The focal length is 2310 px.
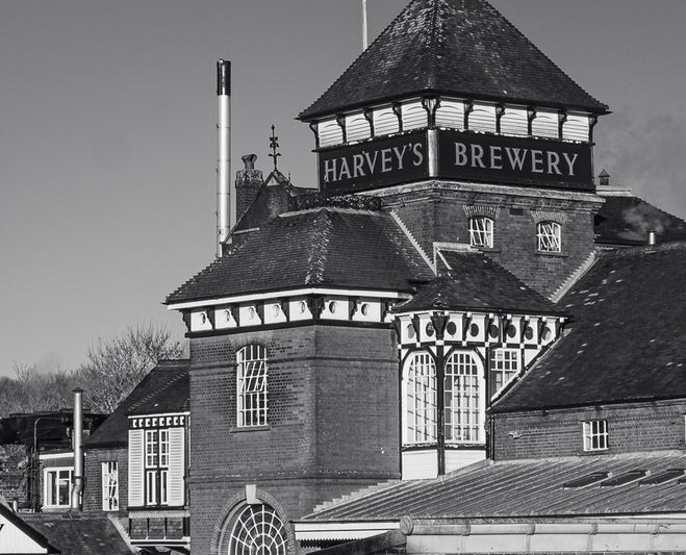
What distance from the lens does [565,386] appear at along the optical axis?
45157mm

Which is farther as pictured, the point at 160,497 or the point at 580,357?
the point at 160,497

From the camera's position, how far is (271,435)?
152 ft

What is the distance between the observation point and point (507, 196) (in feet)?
160

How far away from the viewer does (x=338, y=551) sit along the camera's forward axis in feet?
88.4

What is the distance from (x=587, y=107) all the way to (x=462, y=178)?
3776 millimetres

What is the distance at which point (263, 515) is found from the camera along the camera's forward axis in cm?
4670

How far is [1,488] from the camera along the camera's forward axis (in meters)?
68.5

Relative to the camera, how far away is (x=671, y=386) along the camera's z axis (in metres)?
43.1

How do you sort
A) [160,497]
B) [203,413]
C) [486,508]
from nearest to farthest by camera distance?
1. [486,508]
2. [203,413]
3. [160,497]

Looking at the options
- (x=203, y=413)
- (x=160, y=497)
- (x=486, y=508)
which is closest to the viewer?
(x=486, y=508)

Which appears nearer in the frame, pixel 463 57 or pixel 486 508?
pixel 486 508

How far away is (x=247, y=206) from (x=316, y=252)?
19.1m

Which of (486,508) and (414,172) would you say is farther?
(414,172)

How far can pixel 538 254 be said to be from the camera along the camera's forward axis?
162 ft

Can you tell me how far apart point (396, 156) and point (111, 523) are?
14.9m

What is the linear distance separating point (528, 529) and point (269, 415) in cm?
2065

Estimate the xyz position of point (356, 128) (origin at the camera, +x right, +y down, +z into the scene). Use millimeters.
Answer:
(293, -3228, 50156)

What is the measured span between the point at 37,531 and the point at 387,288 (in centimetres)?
1347

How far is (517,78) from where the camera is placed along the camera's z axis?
1958 inches

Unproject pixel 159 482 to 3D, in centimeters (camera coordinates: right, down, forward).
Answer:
(-452, 506, 5695)

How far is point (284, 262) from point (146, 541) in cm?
1148

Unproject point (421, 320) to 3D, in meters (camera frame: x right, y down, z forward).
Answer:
(1.55, 0.85, 46.14)
